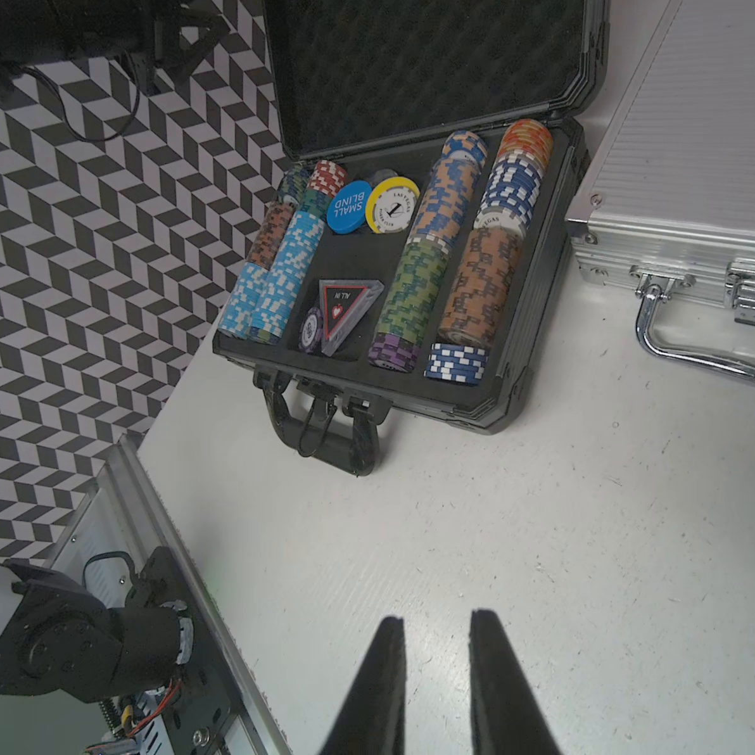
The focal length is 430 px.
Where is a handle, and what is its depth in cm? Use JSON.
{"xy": [304, 434], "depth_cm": 34.3}
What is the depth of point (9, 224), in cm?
41.1
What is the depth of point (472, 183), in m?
0.320
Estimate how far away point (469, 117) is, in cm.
34.0
